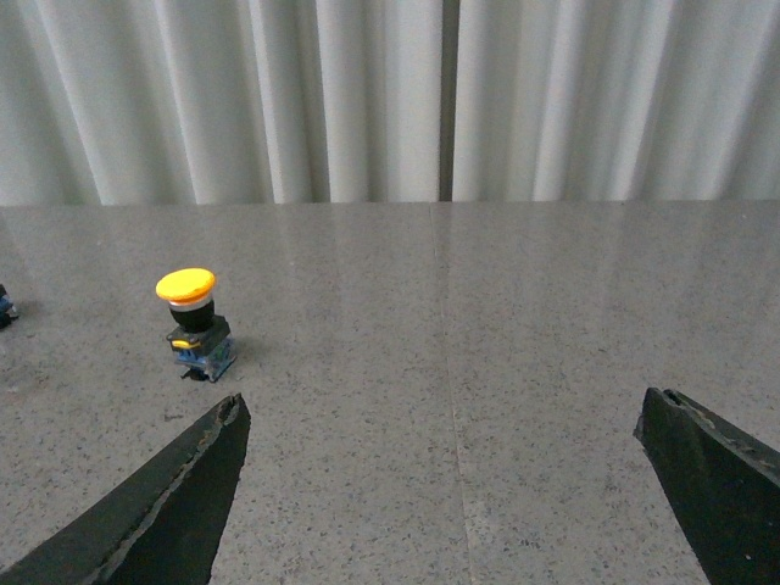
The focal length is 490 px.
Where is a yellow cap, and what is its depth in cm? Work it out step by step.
Position in the image: (188, 285)
Opposite edges: (156, 285), (213, 285)
Span in the image = 213 - 156 = 57 px
Physical span ~ 3.8 cm
Depth = focal length * physical span / span in the image = 490 * 3.8 / 57 = 32.7 cm
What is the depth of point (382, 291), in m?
0.47
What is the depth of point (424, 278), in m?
0.49
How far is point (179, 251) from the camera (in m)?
0.56
